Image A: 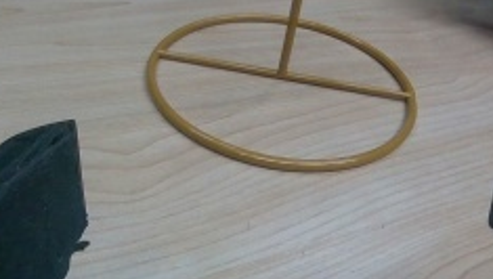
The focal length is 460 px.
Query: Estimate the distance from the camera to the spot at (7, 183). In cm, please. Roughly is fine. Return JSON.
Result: {"value_cm": 7}
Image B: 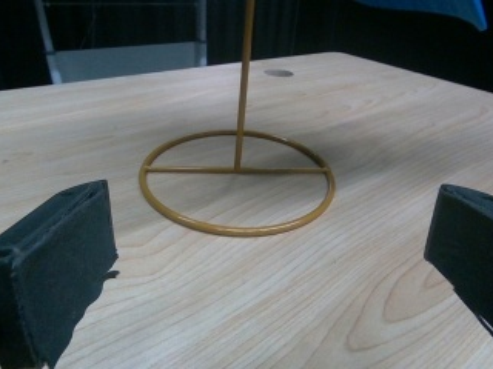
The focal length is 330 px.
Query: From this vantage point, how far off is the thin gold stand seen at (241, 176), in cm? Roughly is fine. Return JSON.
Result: {"value_cm": 28}
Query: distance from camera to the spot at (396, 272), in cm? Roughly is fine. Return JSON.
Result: {"value_cm": 20}
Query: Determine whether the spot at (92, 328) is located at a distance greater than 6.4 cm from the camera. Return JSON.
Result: {"value": true}
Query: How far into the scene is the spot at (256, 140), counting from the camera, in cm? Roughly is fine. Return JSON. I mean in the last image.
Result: {"value_cm": 34}
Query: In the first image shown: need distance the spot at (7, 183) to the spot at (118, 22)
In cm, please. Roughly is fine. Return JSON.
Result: {"value_cm": 26}
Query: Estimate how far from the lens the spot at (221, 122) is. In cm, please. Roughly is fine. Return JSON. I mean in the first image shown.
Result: {"value_cm": 23}
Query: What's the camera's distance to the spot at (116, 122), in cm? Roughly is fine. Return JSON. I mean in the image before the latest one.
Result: {"value_cm": 22}
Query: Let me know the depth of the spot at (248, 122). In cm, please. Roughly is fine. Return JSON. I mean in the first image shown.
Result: {"value_cm": 24}
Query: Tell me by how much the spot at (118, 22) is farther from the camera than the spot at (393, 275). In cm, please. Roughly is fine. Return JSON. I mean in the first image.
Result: {"value_cm": 13}
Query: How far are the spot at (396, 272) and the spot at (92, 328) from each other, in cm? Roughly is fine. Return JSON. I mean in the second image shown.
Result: {"value_cm": 17}
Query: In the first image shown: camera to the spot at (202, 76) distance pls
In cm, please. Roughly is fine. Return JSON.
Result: {"value_cm": 27}
